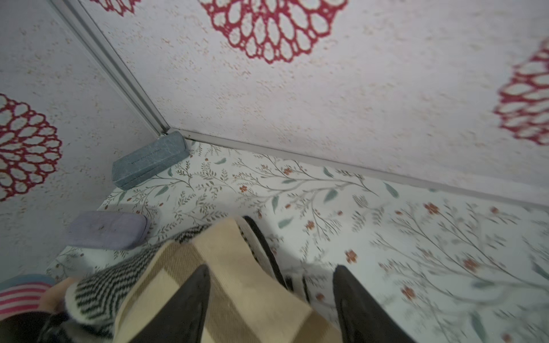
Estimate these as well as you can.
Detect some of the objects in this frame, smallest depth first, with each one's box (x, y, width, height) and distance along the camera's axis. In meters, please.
- beige striped cloth: [114, 218, 227, 125]; 0.209 m
- purple eyeglass case: [66, 211, 84, 39]; 0.341 m
- gray rectangular box: [112, 131, 78, 59]; 0.422 m

